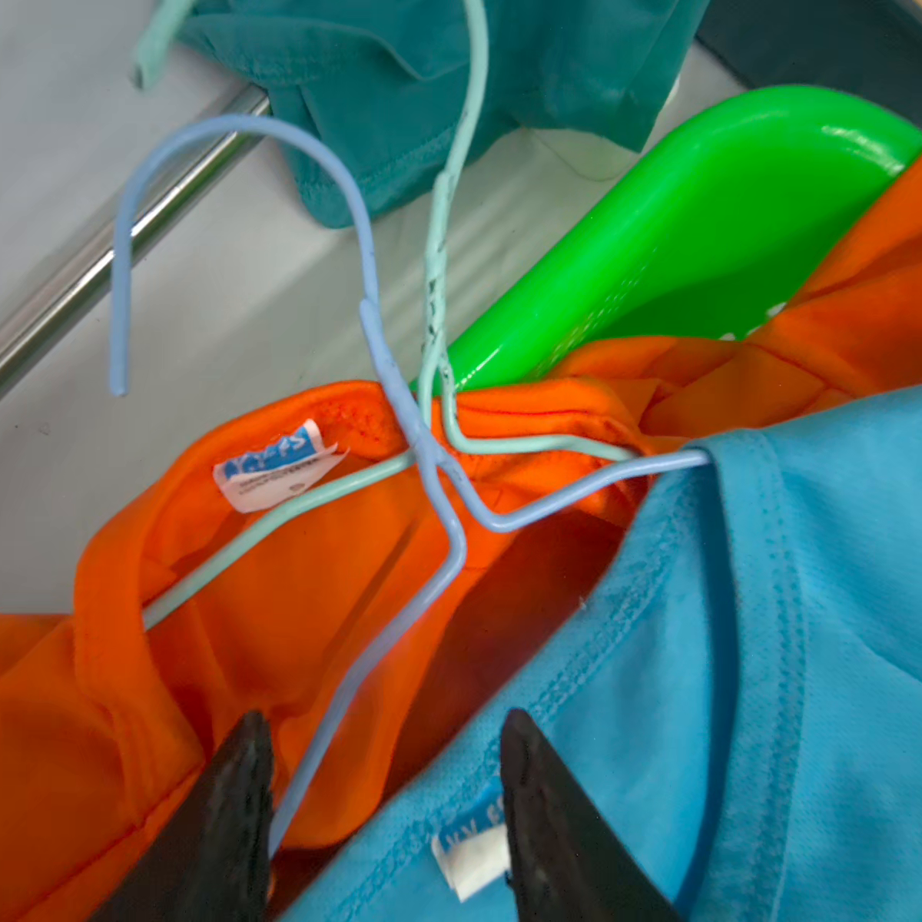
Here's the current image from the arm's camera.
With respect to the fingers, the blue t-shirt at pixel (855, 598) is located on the right.
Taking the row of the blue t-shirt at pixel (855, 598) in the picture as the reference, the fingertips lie below it.
